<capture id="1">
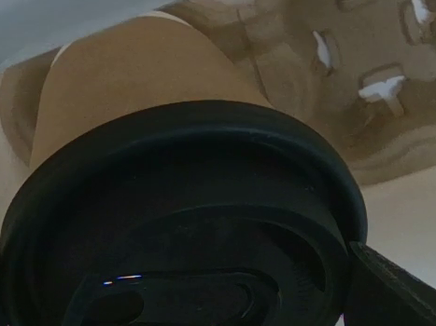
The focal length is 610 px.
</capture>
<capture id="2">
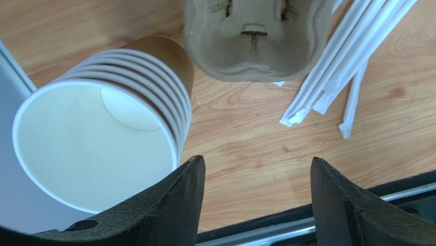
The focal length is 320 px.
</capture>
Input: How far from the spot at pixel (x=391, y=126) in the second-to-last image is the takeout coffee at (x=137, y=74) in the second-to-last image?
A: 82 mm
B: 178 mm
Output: B
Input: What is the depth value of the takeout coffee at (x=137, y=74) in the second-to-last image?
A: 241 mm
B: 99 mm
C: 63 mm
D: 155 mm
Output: D
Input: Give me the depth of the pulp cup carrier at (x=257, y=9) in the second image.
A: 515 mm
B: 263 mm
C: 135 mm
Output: B
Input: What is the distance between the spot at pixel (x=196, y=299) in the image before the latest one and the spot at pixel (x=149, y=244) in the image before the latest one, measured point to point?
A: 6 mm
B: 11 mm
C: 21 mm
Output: C
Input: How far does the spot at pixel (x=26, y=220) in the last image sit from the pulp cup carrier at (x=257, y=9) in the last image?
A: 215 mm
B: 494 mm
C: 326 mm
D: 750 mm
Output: C
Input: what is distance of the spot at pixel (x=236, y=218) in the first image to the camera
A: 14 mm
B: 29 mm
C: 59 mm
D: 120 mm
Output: D
